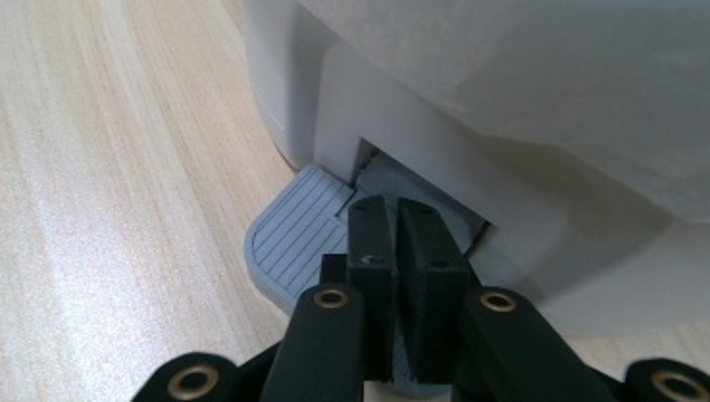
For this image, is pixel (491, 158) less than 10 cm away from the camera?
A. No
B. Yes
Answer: B. Yes
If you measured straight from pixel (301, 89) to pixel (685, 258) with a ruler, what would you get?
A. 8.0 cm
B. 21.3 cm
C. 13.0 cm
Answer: A. 8.0 cm
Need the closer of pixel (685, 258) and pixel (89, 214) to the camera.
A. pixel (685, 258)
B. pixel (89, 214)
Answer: A. pixel (685, 258)
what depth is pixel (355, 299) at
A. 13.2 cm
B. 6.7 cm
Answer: B. 6.7 cm
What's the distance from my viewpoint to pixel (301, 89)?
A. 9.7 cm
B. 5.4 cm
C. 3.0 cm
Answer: A. 9.7 cm
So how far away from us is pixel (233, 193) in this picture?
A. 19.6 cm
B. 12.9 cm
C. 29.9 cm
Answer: B. 12.9 cm
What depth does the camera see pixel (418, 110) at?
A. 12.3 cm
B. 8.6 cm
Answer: B. 8.6 cm
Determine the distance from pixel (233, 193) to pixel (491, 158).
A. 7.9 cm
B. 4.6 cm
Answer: A. 7.9 cm
